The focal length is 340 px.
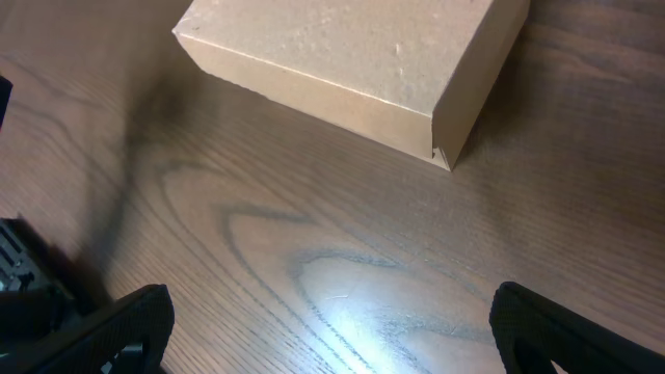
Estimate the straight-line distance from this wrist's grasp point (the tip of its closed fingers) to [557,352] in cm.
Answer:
5.4

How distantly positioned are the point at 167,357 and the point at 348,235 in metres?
0.225

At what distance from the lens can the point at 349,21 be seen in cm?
18.3

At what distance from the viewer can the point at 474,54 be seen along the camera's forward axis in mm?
167

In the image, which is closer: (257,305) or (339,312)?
(339,312)

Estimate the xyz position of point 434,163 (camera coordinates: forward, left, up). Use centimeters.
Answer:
(25.6, -8.0, 1.7)

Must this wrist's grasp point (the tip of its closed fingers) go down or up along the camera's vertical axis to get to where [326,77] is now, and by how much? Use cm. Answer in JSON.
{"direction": "up", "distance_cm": 9.2}

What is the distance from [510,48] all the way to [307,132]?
0.178 meters

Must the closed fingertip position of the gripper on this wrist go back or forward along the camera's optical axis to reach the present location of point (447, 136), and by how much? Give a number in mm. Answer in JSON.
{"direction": "forward", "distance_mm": 96}

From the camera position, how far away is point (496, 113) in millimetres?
253

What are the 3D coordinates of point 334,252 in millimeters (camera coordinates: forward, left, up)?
(283, -4, -57)

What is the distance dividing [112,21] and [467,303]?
0.584 m

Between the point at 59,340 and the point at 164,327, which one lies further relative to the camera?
the point at 164,327

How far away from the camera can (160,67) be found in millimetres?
422

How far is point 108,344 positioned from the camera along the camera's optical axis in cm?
7.1

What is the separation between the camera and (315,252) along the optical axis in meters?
0.289

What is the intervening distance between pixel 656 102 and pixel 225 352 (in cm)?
37.8

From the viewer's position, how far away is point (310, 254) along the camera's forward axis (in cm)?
29.1

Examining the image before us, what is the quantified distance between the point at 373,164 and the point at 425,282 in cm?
10.1

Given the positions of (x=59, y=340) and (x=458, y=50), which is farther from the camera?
(x=458, y=50)

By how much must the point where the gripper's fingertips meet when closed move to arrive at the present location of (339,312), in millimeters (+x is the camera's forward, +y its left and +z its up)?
(176, -8, -67)

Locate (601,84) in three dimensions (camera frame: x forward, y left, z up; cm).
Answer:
(22.9, -18.6, 6.9)

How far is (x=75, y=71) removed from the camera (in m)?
0.504

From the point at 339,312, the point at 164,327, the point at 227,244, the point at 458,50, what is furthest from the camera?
the point at 227,244

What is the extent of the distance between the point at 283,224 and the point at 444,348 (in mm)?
163

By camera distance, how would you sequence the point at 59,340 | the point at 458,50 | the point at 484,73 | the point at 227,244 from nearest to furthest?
the point at 59,340, the point at 458,50, the point at 484,73, the point at 227,244

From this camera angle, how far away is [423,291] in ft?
0.815
